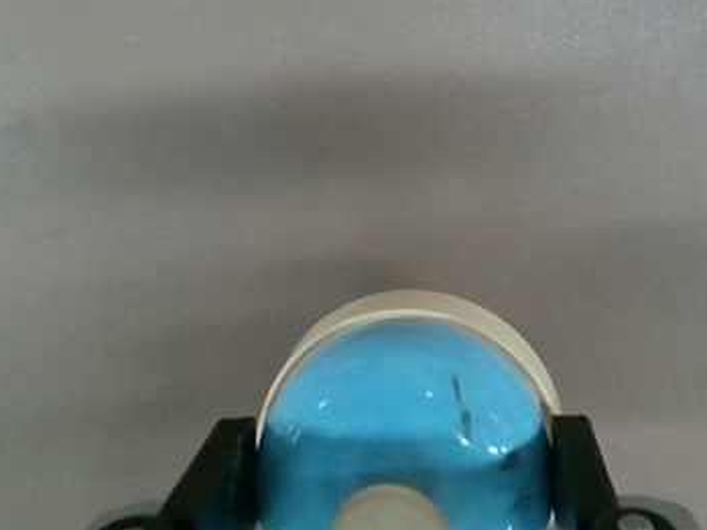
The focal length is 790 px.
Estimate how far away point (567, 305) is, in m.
0.241
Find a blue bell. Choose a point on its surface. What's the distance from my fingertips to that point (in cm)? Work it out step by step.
Where the fingertips would meet: at (401, 451), depth ≈ 16.4 cm
Blue bell: at (405, 494), depth ≈ 13.0 cm
Forward = object depth − fingertip depth = 13.0 − 16.4 = -3.4 cm
Right of the fingertips ≈ 0.3 cm
Down from the fingertips ≈ -0.5 cm
Distance = √(forward² + right² + down²) = √((-3.4)² + 0.3² + (-0.5)²) = 3.4 cm
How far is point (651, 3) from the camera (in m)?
0.229
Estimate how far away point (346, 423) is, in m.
0.139
